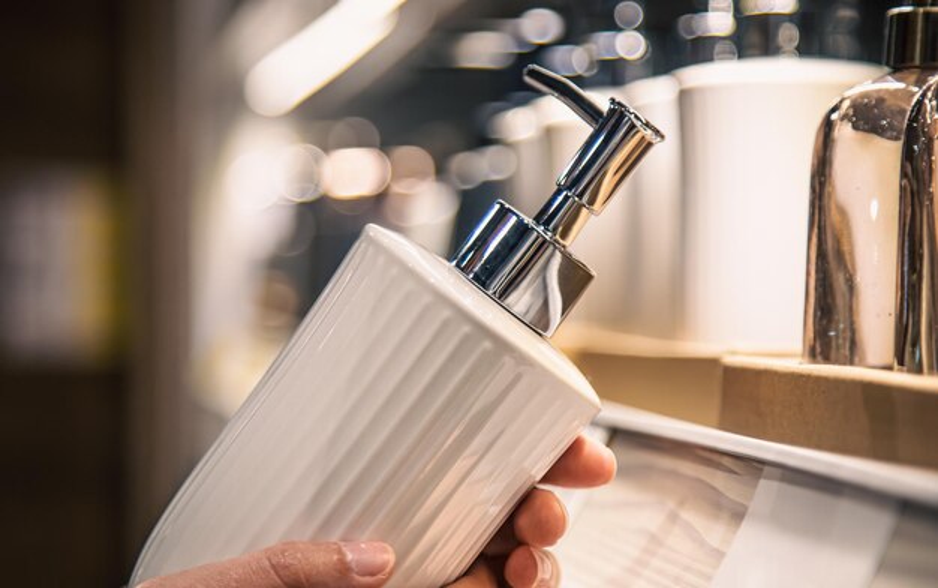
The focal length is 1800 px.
> Straight-line distance, the spot at pixel (706, 482) to the glossy white bottle body @ (382, 425)? Measure in metres. No need to be exact. Answer in a sentence.
The segment joining the spot at pixel (706, 482) and the glossy white bottle body @ (382, 425) has a length of 0.09m.
> Estimate the real-world distance between the spot at pixel (859, 429) and the spot at pixel (693, 242). Measure in metres. No need to be exact. Answer in a sentence.
The distance of the spot at pixel (859, 429) from the spot at pixel (693, 242) is about 0.16m.
> Hey, which is nearer the camera, the spot at pixel (253, 482) or the spot at pixel (693, 242)? Answer in a sentence.
Of the spot at pixel (253, 482) and the spot at pixel (693, 242), the lower depth value goes to the spot at pixel (253, 482).
> Depth reading at the glossy white bottle body @ (382, 425)? Measure in metres. No need to be exact. Answer in a sentence.
The depth of the glossy white bottle body @ (382, 425) is 0.46m.
